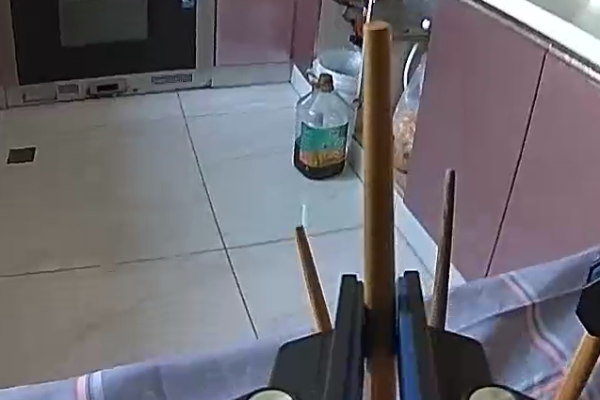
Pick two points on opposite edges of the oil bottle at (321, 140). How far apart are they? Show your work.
Real span ≈ 35.9 cm
Edge pixels: (317, 179), (329, 71)
Span in the image = √((329 - 317)² + (179 - 71)²) = 109 px
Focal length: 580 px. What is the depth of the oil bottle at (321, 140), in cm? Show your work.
Depth = focal length × real span / span in the image = 580 × 35.9 / 109 = 191.0 cm
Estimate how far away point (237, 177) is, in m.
1.890
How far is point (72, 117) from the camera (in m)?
2.077
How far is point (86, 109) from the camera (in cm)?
213.7
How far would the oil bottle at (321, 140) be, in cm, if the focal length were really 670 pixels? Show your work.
Depth = focal length × real span / span in the image = 670 × 35.9 / 109 = 220.7 cm
